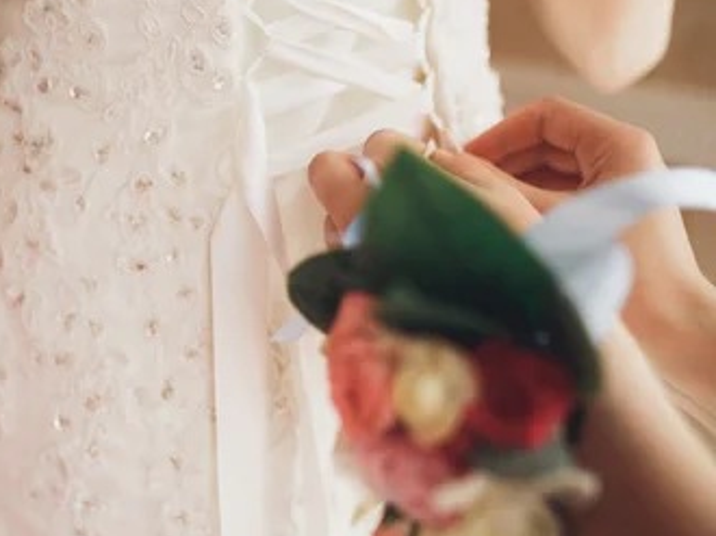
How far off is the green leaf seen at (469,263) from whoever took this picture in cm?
approx. 45.9 cm
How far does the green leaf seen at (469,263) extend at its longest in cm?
approx. 9.6 cm
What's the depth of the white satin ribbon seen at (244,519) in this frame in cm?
approx. 69.5 cm
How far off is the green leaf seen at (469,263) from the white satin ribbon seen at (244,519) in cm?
approx. 28.4 cm
